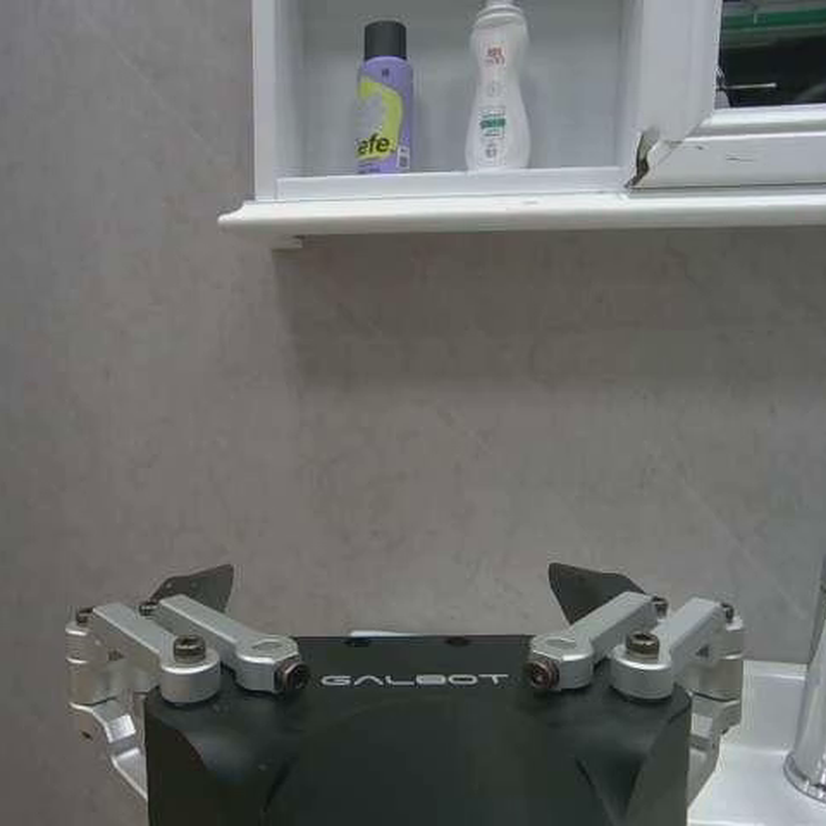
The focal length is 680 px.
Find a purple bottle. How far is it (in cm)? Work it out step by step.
Pixel: (386, 93)
Opposite edges: (358, 97), (412, 97)
Size in the image = 412 - 358 = 54 px
Actual size ≈ 4.2 cm
Distance from the camera = focal length · actual size / size in the image = 680 · 4.2 / 54 = 52.9 cm
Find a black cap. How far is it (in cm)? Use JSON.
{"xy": [386, 35], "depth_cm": 52.6}
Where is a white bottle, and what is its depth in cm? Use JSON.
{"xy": [498, 141], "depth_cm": 49.8}
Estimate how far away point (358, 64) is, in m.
0.591
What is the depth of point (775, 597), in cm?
58.3
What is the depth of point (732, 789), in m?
0.528
